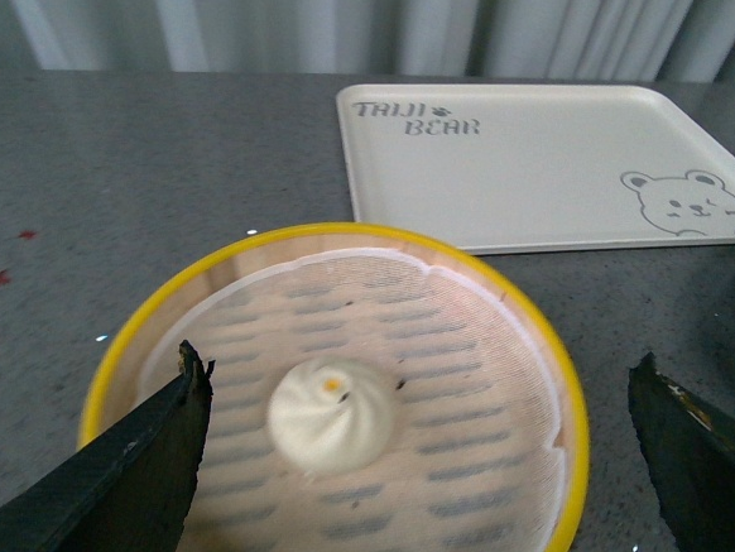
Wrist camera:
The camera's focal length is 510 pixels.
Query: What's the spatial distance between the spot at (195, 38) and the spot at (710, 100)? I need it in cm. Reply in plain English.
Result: Straight-line distance, the spot at (195, 38) to the spot at (710, 100): 63.4 cm.
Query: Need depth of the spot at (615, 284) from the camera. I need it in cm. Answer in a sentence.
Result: From where the picture was taken, the spot at (615, 284) is about 37.7 cm away.
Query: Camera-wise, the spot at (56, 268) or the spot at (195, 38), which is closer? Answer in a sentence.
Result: Measured from the camera, the closer of the spot at (56, 268) and the spot at (195, 38) is the spot at (56, 268).
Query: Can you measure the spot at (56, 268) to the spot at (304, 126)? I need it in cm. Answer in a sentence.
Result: The estimated distance from the spot at (304, 126) to the spot at (56, 268) is 27.3 cm.
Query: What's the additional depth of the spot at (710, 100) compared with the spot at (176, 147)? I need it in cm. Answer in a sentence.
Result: In this image, the spot at (710, 100) is behind the spot at (176, 147) by roughly 14.7 cm.
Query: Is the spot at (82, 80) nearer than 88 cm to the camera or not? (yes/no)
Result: Yes.
